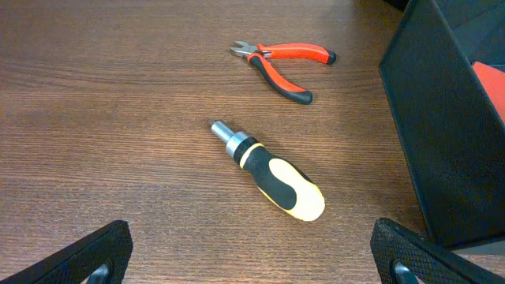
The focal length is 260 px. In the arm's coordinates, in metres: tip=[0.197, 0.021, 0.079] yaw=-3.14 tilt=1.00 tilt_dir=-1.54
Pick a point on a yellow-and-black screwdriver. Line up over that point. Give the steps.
Yellow-and-black screwdriver: at (286, 186)
Spot straight below the gripper: (256, 262)
Error right in the image ≈ 0.021 m
Error up in the image ≈ 0.044 m
Image right, in the arm's axes = (cos(yaw), sin(yaw)) = (cos(-3.14), sin(-3.14)) = (-1.000, -0.002)
Image up, in the arm's axes = (-sin(yaw), cos(yaw)) = (0.002, -1.000)
Move = error right * image right + error up * image up = 0.021 * (-1.000, -0.002) + 0.044 * (0.002, -1.000) = (-0.021, -0.044) m
Goal = tip + move = (0.197, 0.021) + (-0.021, -0.044) = (0.176, -0.023) m
Distance to move = sqrt((-0.021)^2 + (-0.044)^2) = 0.049 m
Lined up already (within 0.02 m)? 0.049 >= 0.02, so no
